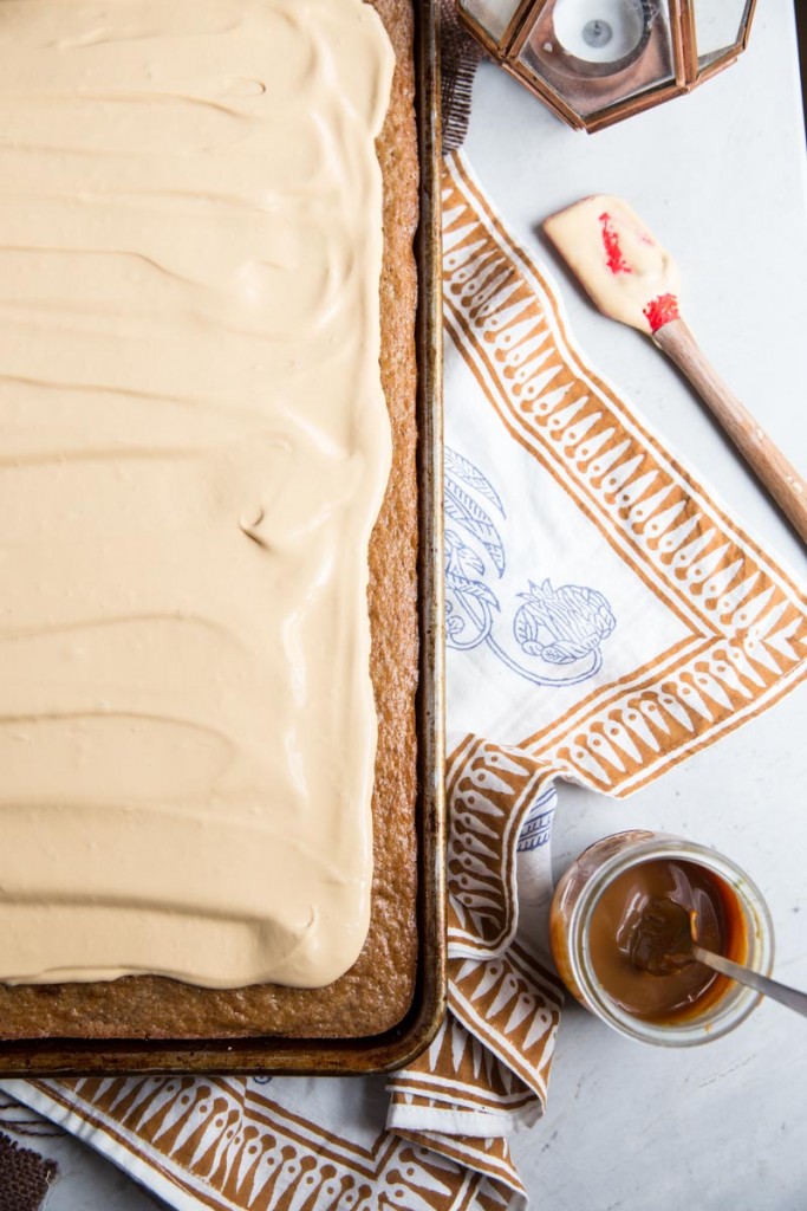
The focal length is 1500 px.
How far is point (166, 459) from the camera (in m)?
0.547
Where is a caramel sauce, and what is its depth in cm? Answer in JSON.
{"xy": [658, 951], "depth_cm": 57.6}
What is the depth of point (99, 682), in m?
0.532
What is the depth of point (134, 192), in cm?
56.4
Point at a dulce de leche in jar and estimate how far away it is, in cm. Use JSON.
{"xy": [650, 939], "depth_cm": 57.9}
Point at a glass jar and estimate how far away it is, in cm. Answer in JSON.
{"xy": [584, 910], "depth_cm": 56.7}
